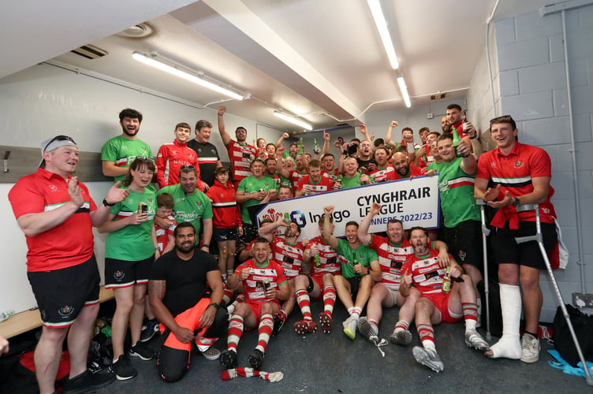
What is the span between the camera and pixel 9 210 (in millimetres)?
2920

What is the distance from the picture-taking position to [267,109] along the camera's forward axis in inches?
249

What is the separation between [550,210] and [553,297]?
2.73 feet

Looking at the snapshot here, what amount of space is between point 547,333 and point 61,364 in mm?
3979

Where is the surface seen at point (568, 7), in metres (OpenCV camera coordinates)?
(2.29, -1.60, 2.48)

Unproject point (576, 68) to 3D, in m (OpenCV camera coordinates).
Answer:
(2.37, -1.08, 2.49)

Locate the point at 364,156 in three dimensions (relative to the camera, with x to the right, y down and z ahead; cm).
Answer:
(108, -65, 469)

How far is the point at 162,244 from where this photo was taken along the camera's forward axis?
308 cm

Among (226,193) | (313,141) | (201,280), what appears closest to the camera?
(201,280)

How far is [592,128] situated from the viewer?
8.04ft

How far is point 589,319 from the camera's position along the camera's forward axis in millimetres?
2158

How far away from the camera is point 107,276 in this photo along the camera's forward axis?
248cm

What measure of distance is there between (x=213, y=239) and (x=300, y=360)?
213 centimetres

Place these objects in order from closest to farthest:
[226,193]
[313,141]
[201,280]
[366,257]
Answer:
[201,280] → [366,257] → [226,193] → [313,141]

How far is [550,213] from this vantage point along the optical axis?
2312 mm

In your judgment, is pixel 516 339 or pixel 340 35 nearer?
pixel 516 339

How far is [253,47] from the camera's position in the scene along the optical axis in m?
3.09

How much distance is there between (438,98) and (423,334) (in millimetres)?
5470

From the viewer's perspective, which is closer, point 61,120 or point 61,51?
point 61,51

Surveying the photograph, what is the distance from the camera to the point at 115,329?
2.46 meters

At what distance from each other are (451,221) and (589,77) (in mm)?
1609

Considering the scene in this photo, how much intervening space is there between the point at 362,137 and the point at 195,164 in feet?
16.2

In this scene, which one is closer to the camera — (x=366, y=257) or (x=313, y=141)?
(x=366, y=257)
